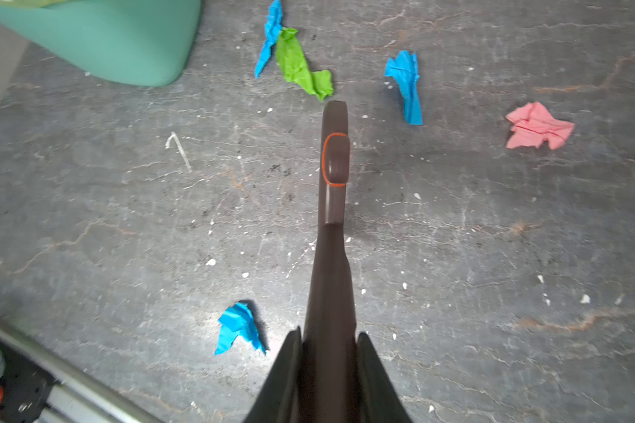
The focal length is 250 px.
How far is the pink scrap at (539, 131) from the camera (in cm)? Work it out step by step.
Actual size: about 5.0 cm
Edges: (539, 147), (540, 103)
Size in pixels = sqrt((540 - 539)^2 + (147 - 103)^2) = 44 px
Depth = focal length * actual size / size in pixels = 250 * 5.0 / 44 = 28.4 cm
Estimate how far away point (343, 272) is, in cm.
11.1
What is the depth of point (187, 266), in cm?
34.3
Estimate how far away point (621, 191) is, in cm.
28.5
